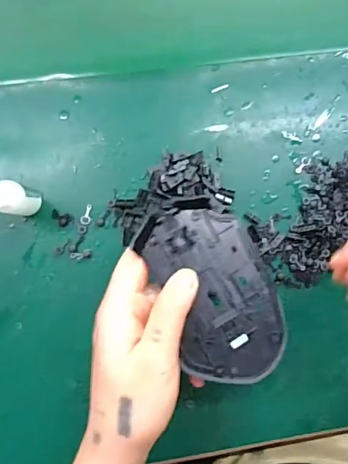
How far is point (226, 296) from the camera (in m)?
0.275
